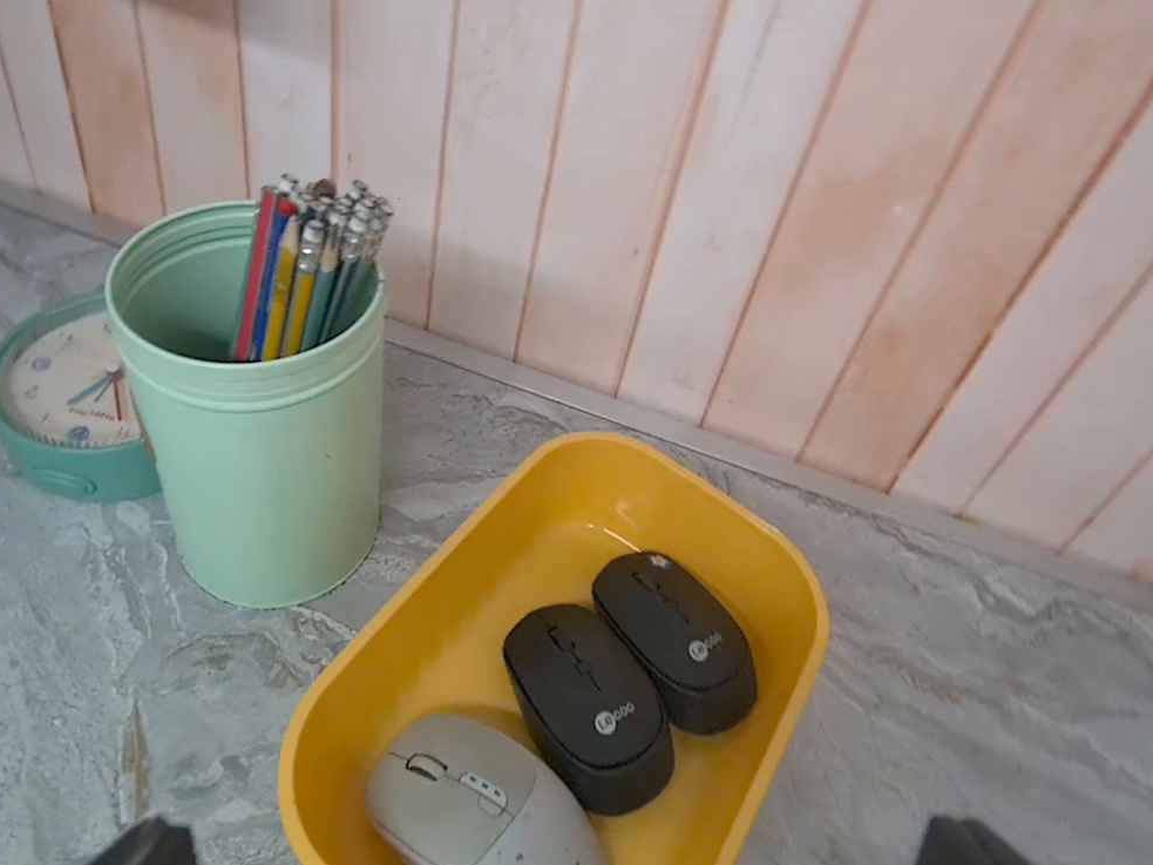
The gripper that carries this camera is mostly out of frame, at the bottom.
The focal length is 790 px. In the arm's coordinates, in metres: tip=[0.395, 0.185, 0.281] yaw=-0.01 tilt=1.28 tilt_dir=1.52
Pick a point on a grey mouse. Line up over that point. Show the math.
Grey mouse: pixel (482, 833)
Where the gripper would land: below the image
Error right in the image ≈ -0.002 m
Error up in the image ≈ 0.083 m
Image right, in the arm's axes = (cos(yaw), sin(yaw)) = (cos(-0.01), sin(-0.01)) = (1.000, -0.010)
Image up, in the arm's axes = (-sin(yaw), cos(yaw)) = (0.010, 1.000)
Move = error right × image right + error up × image up = -0.002 × (1.000, -0.010) + 0.083 × (0.010, 1.000) = (-0.001, 0.083) m
Goal = tip + move = (0.395, 0.185) + (-0.001, 0.083) = (0.394, 0.268) m
Length of the move = √((-0.001)² + 0.083²) = 0.083 m
Already lined up (within 0.02 m)? 0.083 ≥ 0.02, so no
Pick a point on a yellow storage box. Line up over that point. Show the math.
Yellow storage box: pixel (555, 499)
Where the gripper would land: below the image
Error right in the image ≈ 0.024 m
Error up in the image ≈ 0.252 m
Image right, in the arm's axes = (cos(yaw), sin(yaw)) = (cos(-0.01), sin(-0.01)) = (1.000, -0.010)
Image up, in the arm's axes = (-sin(yaw), cos(yaw)) = (0.010, 1.000)
Move = error right × image right + error up × image up = 0.024 × (1.000, -0.010) + 0.252 × (0.010, 1.000) = (0.027, 0.252) m
Goal = tip + move = (0.395, 0.185) + (0.027, 0.252) = (0.422, 0.437) m
Length of the move = √(0.027² + 0.252²) = 0.253 m
Already lined up (within 0.02 m)? 0.253 ≥ 0.02, so no
